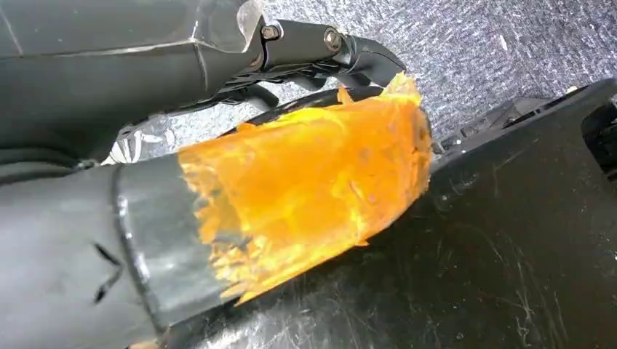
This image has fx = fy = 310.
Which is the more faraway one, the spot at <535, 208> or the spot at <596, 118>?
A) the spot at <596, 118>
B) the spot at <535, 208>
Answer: A
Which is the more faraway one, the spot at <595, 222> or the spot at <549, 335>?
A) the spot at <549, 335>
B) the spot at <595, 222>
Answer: B
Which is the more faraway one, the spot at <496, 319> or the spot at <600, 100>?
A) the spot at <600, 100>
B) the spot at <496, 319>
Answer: A
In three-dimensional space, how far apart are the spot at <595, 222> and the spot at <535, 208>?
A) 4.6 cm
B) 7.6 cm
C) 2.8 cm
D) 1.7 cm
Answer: C
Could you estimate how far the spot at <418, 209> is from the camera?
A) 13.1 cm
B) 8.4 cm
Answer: B
